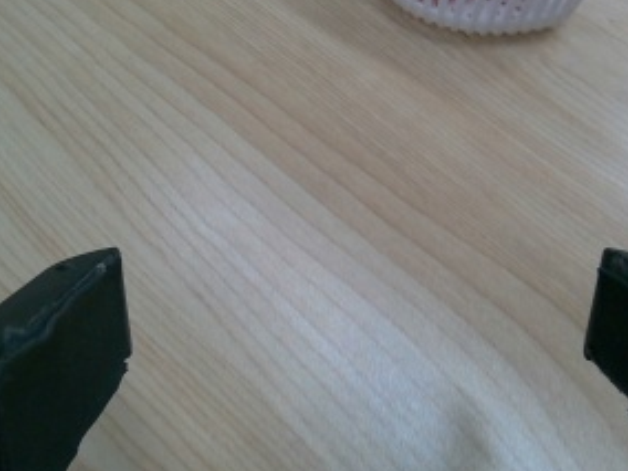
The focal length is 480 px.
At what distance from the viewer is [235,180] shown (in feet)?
0.592

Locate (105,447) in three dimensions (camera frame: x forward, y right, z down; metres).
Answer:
(0.133, -0.058, 0.059)

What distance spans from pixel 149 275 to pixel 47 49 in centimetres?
13.7

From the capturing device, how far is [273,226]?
0.555 feet

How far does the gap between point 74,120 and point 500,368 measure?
0.611 feet

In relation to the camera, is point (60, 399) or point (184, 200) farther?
point (184, 200)

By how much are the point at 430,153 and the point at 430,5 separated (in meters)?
0.075

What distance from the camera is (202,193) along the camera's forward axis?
17.7cm

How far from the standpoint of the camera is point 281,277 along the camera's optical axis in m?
0.159

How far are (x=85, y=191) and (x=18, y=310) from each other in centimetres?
12.4

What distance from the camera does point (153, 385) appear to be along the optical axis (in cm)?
14.1

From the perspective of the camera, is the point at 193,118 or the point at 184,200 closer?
the point at 184,200

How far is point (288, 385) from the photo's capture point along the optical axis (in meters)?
0.141

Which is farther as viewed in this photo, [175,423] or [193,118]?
[193,118]

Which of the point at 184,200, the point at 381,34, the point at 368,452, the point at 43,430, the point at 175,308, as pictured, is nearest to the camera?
the point at 43,430

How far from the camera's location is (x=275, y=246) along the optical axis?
0.165 m

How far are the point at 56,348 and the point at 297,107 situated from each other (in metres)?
0.152

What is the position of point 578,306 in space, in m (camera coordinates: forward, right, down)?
(0.151, 0.084, 0.022)

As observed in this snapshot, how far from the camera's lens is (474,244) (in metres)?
0.164

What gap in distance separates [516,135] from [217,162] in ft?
0.384

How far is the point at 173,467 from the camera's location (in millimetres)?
130

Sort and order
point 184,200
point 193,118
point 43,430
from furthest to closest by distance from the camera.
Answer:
point 193,118 > point 184,200 > point 43,430

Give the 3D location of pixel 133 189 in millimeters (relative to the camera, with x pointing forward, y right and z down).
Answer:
(179, -67, -17)
